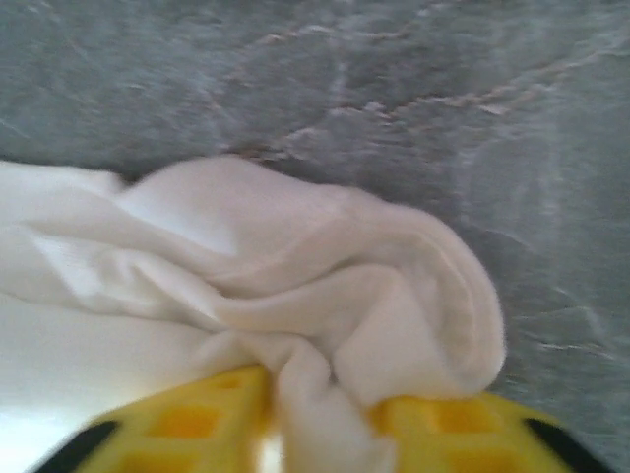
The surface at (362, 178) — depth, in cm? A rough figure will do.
8 centimeters.
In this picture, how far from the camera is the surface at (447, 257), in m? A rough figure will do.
0.07 meters.
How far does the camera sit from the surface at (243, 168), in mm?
79 millimeters.
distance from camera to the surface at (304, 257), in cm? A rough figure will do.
8 centimeters.
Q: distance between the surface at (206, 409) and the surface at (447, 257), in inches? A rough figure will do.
2 inches.
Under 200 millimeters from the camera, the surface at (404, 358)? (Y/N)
Y.
